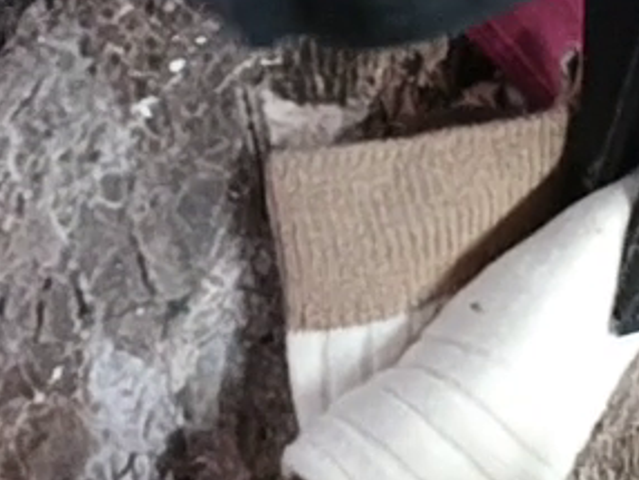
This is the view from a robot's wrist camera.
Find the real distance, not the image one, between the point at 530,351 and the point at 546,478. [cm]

2.0

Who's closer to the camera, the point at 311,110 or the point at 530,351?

point at 530,351

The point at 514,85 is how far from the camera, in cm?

14.3

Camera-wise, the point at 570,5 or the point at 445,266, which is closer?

point at 445,266

